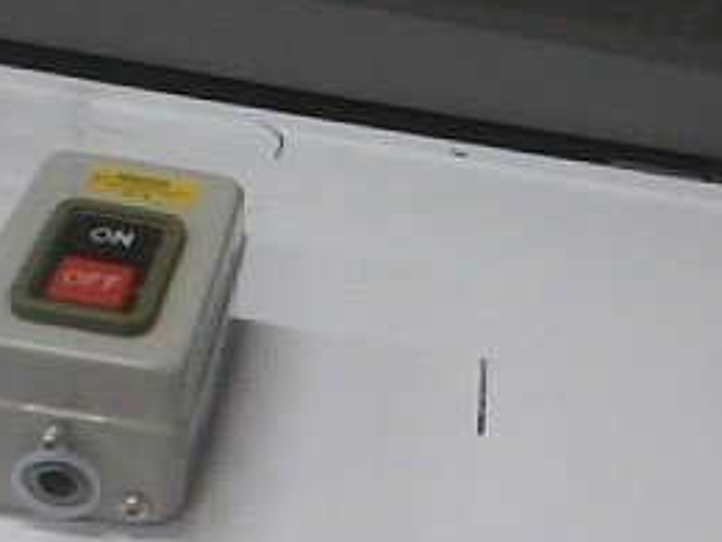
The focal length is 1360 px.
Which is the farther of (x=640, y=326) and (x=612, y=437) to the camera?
(x=640, y=326)

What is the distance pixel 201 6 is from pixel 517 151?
0.14 metres

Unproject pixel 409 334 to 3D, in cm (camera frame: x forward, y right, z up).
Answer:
(42.0, 1.5, -2.0)

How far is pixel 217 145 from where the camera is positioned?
506 mm

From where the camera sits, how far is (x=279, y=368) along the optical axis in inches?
15.63

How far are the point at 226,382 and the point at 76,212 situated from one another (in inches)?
2.68

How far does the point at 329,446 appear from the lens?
1.210 ft

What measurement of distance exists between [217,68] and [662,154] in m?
0.18

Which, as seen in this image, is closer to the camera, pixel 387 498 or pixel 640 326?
pixel 387 498

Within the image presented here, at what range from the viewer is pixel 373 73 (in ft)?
1.76

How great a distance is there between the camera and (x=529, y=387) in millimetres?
405

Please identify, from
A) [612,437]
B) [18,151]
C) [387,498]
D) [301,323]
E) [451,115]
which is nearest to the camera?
[387,498]

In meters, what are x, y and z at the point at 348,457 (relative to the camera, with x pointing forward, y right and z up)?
(0.367, -0.003, -0.050)

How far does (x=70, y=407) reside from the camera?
311 millimetres

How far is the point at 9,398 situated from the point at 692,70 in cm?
31.3

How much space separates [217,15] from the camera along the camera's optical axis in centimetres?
52.7

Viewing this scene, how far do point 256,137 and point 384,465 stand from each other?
0.19 meters

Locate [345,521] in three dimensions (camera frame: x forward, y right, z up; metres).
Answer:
(0.345, -0.004, -0.064)

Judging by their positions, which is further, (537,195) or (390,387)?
(537,195)

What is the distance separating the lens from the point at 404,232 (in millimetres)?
472

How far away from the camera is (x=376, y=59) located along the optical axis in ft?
1.75

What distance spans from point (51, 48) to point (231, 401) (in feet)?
0.72

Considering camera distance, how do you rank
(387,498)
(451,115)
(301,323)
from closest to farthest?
(387,498) < (301,323) < (451,115)
